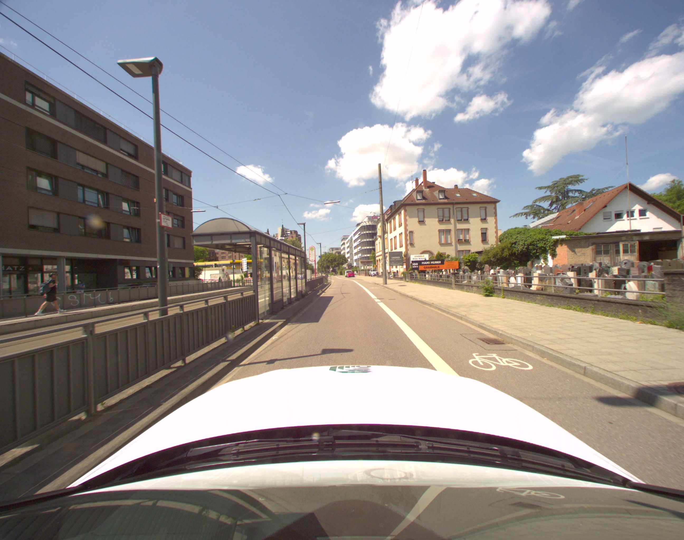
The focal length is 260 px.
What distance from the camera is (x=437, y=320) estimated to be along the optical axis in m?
7.69

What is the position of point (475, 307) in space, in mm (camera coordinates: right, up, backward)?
(4584, -1362, -9081)

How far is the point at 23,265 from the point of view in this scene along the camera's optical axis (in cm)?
1995

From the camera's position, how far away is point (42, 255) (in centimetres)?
1950

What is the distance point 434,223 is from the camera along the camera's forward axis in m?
39.6

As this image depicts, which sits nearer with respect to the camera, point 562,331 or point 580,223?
point 562,331

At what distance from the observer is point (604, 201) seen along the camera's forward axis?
118ft

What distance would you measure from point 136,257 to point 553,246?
135ft

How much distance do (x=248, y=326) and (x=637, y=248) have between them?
35.6 metres

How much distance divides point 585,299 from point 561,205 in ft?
279

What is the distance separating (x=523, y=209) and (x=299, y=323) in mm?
90437

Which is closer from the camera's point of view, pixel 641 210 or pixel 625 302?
pixel 625 302

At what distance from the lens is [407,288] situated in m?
19.5

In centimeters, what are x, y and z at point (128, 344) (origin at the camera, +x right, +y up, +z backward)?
(-261, -89, -307)

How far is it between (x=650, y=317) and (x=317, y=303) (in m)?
10.6

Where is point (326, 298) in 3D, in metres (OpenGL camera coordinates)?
(-1.21, -1.72, -15.14)

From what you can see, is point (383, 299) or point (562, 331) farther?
point (383, 299)

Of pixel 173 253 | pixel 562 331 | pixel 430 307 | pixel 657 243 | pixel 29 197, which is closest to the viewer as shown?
pixel 562 331

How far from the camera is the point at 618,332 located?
5053mm

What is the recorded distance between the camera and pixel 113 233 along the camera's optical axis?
83.5 feet

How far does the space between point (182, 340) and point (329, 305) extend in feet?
25.4

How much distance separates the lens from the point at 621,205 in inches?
1383

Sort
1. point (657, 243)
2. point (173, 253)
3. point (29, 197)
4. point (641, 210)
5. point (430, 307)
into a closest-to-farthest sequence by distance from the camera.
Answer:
point (430, 307) < point (29, 197) < point (657, 243) < point (173, 253) < point (641, 210)
